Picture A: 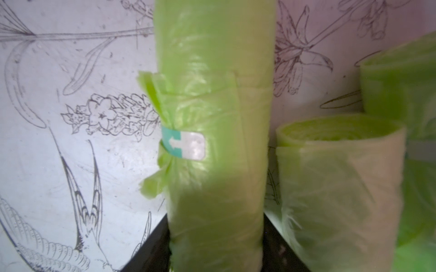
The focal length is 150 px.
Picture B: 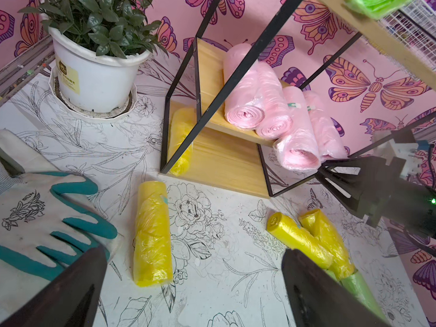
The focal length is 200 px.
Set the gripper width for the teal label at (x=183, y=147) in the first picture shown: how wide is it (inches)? 0.4
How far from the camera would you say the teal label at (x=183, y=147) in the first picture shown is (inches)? 2.3
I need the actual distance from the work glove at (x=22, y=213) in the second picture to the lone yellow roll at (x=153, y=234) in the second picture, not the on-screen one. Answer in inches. 6.6
